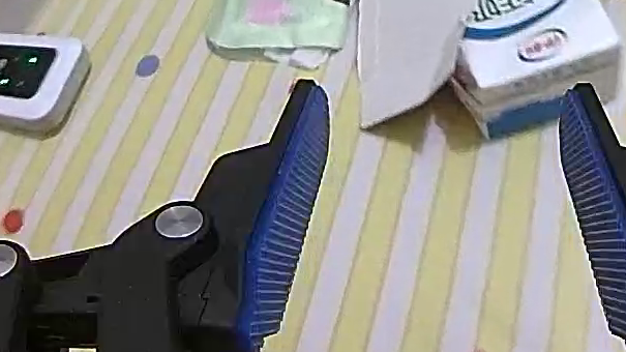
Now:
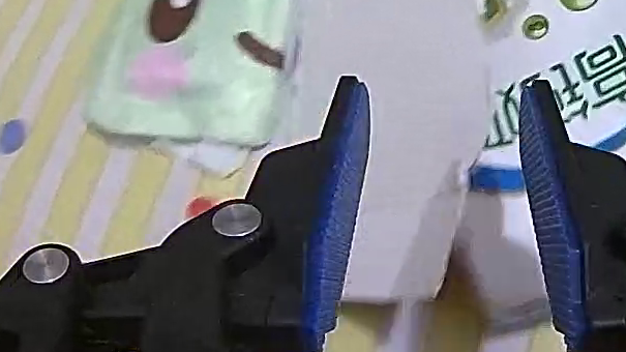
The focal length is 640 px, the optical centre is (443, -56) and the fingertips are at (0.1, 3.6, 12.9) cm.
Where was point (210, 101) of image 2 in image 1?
[302, 25]
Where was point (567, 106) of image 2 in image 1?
[520, 0]
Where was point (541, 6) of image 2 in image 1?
out of view
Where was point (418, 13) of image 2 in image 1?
out of view
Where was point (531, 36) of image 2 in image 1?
out of view
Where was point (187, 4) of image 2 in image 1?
out of view
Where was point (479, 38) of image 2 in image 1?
out of view
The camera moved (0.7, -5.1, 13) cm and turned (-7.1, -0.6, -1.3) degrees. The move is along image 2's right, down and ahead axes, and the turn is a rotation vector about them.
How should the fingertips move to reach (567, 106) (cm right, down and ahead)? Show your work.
In image 1: (520, 0)
Lens distortion: small
Corrected for the turn = (520, 0) rotated by (7.1, 0.6, 1.3) degrees = (526, -78)
Disparity in y = -78 - 106 = -184 px
Pixels from centre = -78 - (-56) = -22 px
Depth = (focal length · move down - pixels from centre · move ahead) / disparity = (640 · (-5.1) - (-22) · 13) / (-184) = (-3264 - (-286)) / (-184) = -2978 / (-184) = 16.2 cm
Right of the camera = (x - centre x) · depth / focal length = (567 - 443) · 16.2 / 640 = 3.1 cm
Down from the camera = (y - centre y) · depth / focal length = (106 - (-56)) · 16.2 / 640 = 4.1 cm
Offset = (right, down, depth) - fingertips = (3.1, 4.1, 16.2) - (0.1, 3.6, 12.9) = (3.0, 0.5, 3.3) cm
Would the fingertips close on that exact spot? no
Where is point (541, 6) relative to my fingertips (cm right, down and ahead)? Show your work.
In image 1: out of view, so can't triangulate
Depth ≈ 17.5 cm
Right of the camera = (x - centre x) · depth / focal length = (541 - 443) · 17.5 / 640 = 2.7 cm
Down from the camera = (y - centre y) · depth / focal length = (6 - (-56)) · 17.5 / 640 = 1.7 cm
Offset = (right, down, depth) - fingertips = (2.7, 1.7, 17.5) - (0.1, 3.6, 12.9) = (2.6, -1.9, 4.6) cm
Would the fingertips close on that exact spot? no
